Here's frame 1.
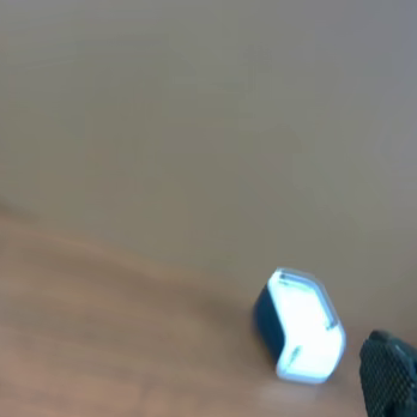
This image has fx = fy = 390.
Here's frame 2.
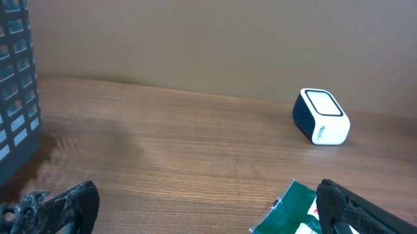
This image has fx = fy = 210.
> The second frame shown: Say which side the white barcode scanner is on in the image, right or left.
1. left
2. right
2.
